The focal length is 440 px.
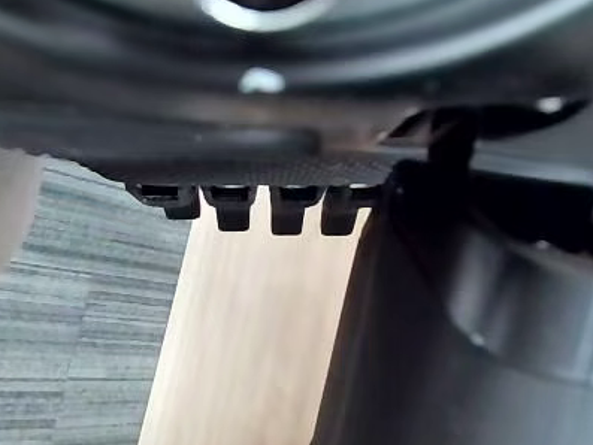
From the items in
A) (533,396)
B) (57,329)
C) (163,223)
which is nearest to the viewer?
(533,396)

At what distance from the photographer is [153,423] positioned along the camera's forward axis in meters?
0.60

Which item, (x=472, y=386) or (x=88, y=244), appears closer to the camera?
(x=472, y=386)

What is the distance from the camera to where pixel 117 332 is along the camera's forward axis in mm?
591

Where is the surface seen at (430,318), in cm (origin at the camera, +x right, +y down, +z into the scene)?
(1.4, 1.0, 4.7)

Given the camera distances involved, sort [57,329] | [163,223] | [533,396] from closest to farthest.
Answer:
[533,396] < [57,329] < [163,223]

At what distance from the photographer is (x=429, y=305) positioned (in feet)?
0.15

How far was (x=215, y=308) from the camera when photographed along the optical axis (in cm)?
61.8

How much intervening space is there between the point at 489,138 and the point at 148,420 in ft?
2.17

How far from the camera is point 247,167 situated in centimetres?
7.9

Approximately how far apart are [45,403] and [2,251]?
0.52 meters

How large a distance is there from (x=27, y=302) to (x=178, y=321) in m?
0.19

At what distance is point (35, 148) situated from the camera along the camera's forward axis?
0.06 meters

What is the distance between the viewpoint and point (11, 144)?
0.197 feet

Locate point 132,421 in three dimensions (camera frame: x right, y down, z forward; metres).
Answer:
(-0.234, 0.285, 0.612)

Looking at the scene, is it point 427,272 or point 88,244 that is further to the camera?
point 88,244

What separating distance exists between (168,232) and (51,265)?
0.516 feet

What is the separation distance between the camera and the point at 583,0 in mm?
47

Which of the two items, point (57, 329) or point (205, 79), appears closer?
point (205, 79)

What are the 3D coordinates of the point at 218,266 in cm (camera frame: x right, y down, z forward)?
(-10.9, 6.3, 61.8)

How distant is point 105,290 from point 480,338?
1.990 ft

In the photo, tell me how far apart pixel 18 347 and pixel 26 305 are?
51 mm

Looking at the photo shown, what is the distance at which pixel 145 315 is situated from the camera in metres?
0.62
